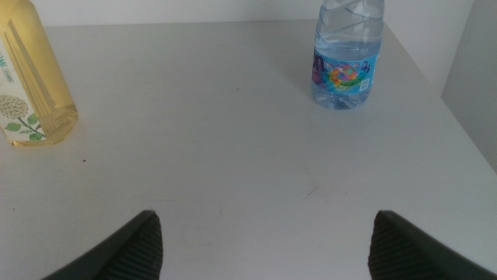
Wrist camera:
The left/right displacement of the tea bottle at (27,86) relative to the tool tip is 205 mm to the left.
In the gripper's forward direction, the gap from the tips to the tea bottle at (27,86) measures 211 mm.
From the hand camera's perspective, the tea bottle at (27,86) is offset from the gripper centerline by 6 mm up.
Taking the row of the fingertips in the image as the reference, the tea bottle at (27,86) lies above it.
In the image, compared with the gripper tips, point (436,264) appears lower.
